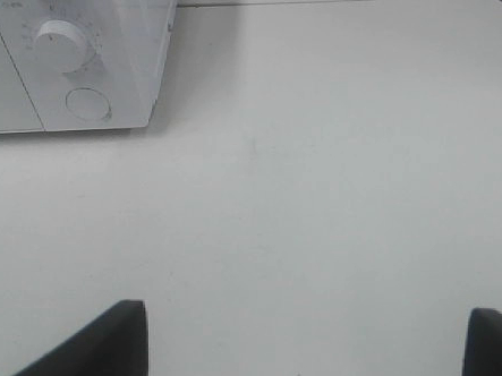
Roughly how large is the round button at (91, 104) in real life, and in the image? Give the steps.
Real span ≈ 3.6 cm
Edges: (66, 104), (109, 104)
Apparent span = 109 - 66 = 43 px
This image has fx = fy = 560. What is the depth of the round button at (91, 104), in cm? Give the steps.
Distance from the camera = focal length × real span / apparent span = 560 × 3.6 / 43 = 46.9 cm
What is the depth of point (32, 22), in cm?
43.4
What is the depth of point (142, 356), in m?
0.113
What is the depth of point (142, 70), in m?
0.495
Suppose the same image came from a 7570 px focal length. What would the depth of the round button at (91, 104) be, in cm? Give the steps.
Distance from the camera = focal length × real span / apparent span = 7570 × 3.6 / 43 = 633.8 cm
